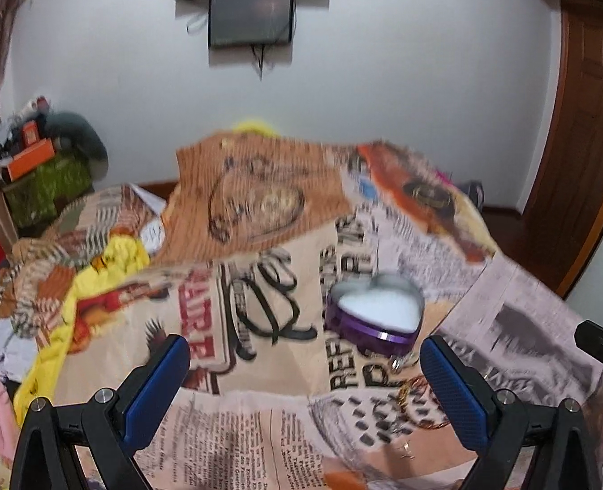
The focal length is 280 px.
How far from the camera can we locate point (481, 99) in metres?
1.272

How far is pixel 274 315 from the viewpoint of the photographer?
302 millimetres

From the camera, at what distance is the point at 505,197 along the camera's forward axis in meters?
1.728

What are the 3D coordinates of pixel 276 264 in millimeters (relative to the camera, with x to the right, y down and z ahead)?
(-33, 25, 361)

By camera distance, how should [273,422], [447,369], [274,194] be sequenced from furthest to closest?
[274,194] > [273,422] > [447,369]

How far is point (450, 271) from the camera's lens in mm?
340

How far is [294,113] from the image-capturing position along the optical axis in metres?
1.313

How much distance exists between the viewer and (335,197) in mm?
551

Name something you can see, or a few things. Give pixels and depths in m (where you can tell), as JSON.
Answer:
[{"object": "cluttered green stand", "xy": [49, 182]}, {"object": "ring", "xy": [406, 451]}, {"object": "newspaper-print bedspread", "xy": [259, 441], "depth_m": 0.159}, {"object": "bracelet", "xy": [416, 394]}, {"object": "open purple heart-shaped tin", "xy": [373, 314], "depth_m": 0.250}, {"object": "door", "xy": [591, 128]}]

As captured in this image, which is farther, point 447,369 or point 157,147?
point 157,147

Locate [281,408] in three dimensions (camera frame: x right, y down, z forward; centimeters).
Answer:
(-1.6, 12.7, 18.6)

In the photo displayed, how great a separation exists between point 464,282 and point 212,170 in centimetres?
54.4

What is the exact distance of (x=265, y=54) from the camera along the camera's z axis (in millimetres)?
1111

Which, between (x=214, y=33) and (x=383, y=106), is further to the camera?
(x=383, y=106)

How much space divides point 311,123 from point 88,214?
113.0 centimetres

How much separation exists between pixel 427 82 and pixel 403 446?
1.637 metres

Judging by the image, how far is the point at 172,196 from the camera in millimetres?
641

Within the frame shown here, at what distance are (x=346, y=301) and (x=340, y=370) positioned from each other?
7.6 cm
